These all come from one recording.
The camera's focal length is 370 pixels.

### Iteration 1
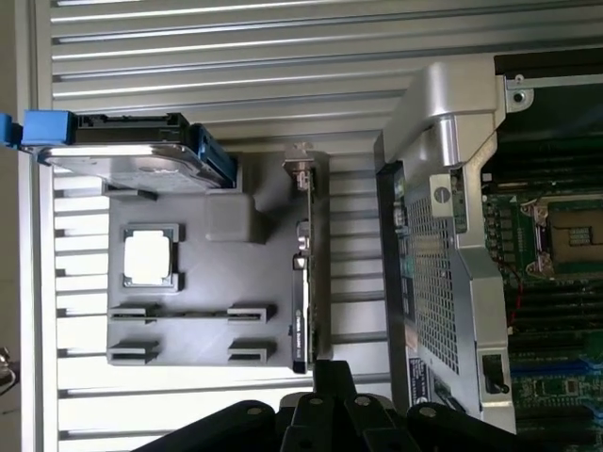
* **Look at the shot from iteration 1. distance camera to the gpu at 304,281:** 0.281 m

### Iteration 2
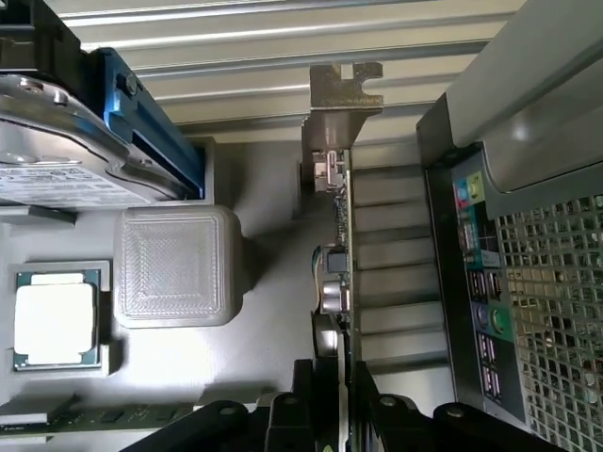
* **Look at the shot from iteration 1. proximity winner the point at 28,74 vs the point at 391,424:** The point at 391,424
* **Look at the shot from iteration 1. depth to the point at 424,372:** 0.336 m
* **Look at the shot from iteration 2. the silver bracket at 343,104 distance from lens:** 0.112 m
